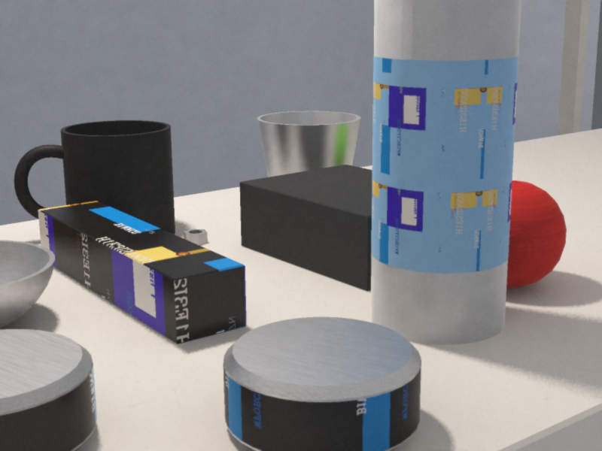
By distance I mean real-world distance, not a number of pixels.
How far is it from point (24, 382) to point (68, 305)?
195mm

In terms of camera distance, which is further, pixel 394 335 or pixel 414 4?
pixel 414 4

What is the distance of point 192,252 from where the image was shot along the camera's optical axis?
1.721 feet

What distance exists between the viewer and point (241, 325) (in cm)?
50.9

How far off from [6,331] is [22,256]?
149 mm

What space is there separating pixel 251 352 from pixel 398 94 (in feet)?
0.525

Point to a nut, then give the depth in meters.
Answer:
[196,236], 0.673 meters

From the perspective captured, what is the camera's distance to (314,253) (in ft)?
1.985

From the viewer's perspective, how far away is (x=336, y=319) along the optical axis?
0.423m

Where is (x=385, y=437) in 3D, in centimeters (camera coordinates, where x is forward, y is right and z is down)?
(36.2, 3.4, 8.5)

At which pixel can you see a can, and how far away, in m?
(322, 386), 0.352 m

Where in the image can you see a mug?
(111,169)

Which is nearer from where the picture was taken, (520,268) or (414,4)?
(414,4)

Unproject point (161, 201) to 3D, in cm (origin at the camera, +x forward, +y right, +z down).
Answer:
(68.1, -10.5, -1.8)

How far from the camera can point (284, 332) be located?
40.7cm

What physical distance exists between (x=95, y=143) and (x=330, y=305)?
0.734ft

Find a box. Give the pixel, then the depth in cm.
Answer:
(147, 270), 50.2 cm

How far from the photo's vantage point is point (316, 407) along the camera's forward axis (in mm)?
350

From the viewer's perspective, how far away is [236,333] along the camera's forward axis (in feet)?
1.647

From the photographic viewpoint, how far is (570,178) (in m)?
0.902
